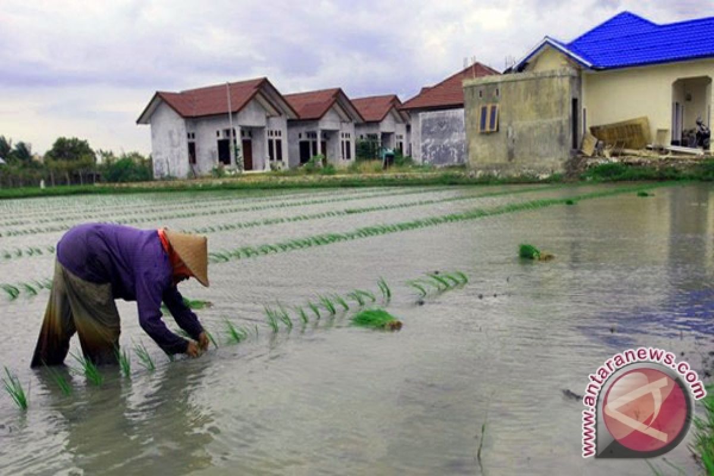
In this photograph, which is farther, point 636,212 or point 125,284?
point 636,212

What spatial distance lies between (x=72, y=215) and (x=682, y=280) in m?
13.5

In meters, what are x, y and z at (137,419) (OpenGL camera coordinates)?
(-1.05, -0.87, -3.04)

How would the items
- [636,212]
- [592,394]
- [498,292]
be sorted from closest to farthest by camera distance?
1. [592,394]
2. [498,292]
3. [636,212]

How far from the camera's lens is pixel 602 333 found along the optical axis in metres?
3.99

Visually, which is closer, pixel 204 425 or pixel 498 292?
pixel 204 425

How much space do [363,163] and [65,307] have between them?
2321cm

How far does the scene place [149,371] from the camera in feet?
12.1

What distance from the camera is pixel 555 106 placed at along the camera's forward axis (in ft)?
65.8

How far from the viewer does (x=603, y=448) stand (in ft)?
8.04

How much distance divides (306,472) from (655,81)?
20.8 metres

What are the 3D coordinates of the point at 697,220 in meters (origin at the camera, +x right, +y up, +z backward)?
(4.99, 0.26, -9.31)

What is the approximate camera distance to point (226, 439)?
9.18ft

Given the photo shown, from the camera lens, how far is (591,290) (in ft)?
17.1

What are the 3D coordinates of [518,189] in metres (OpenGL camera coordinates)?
(4.46, 1.34, -17.56)

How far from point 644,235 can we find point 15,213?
15.2 metres

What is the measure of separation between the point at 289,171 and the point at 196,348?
78.2ft

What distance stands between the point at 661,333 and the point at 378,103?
117 ft

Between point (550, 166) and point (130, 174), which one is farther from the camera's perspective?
point (130, 174)

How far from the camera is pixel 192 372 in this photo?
12.0 feet

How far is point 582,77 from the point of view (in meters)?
21.1

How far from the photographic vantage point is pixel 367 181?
909 inches

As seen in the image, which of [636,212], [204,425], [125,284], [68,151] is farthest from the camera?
[68,151]
